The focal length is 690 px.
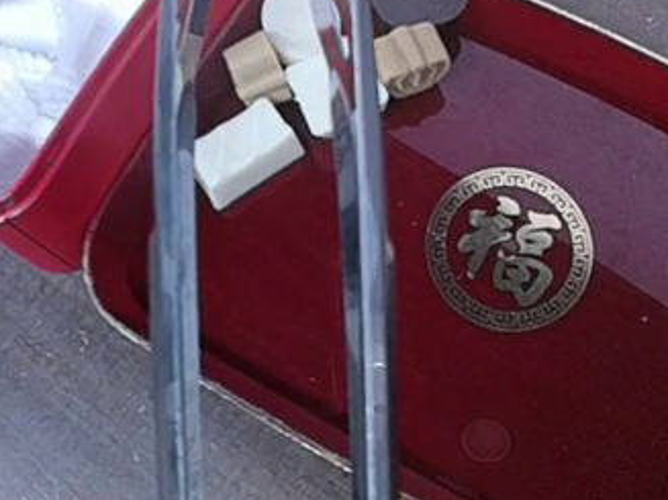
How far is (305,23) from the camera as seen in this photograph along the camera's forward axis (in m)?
0.23

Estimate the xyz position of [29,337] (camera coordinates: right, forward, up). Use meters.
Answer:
(-0.106, 0.226, -0.031)

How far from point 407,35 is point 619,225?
0.10 metres

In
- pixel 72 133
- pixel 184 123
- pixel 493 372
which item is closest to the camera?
pixel 184 123

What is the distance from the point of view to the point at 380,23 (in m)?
0.23

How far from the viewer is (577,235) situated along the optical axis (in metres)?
0.22

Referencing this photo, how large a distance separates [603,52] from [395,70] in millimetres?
76

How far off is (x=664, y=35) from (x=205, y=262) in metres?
0.20

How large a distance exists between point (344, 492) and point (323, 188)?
9.9cm

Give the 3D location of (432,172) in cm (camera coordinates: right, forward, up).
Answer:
(3.3, 23.1, 2.6)

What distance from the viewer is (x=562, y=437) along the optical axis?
0.20m

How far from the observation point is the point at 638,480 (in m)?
0.20

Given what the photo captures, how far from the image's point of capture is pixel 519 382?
208 millimetres

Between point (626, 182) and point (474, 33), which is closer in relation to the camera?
point (626, 182)

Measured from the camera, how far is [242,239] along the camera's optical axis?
9.02 inches

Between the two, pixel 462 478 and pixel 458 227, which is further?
pixel 458 227

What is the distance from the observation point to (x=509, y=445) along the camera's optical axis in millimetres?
202

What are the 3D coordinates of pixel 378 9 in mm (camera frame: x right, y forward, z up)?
(16, 230, 83)

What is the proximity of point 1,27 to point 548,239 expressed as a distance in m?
0.23

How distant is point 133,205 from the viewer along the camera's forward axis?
0.737 ft

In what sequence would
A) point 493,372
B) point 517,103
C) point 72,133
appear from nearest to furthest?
1. point 72,133
2. point 493,372
3. point 517,103

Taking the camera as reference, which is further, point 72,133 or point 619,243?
point 619,243

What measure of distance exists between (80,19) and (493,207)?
0.538 ft
